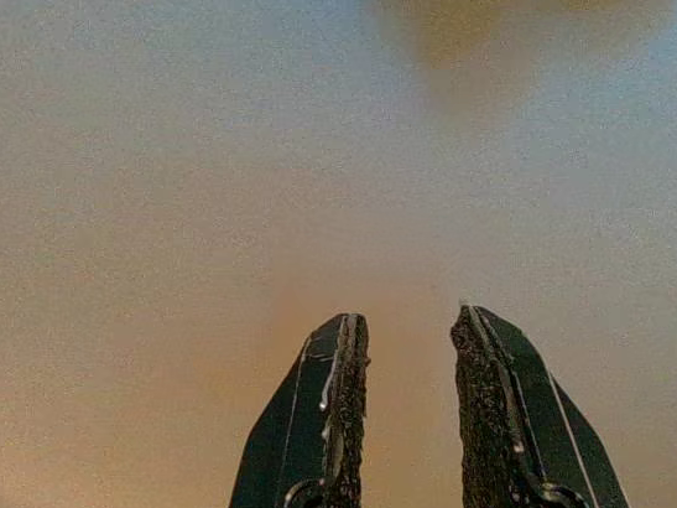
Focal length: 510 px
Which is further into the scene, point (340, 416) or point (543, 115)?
Point (543, 115)
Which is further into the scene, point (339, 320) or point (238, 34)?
Point (238, 34)
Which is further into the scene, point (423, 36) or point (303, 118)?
Point (303, 118)
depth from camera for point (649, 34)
4.7 inches
